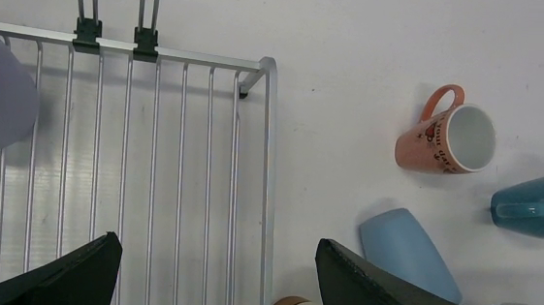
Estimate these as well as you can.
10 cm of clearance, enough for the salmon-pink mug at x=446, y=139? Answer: yes
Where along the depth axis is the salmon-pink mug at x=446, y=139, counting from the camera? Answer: Measured from the camera, the salmon-pink mug at x=446, y=139 is 36.5 cm away.
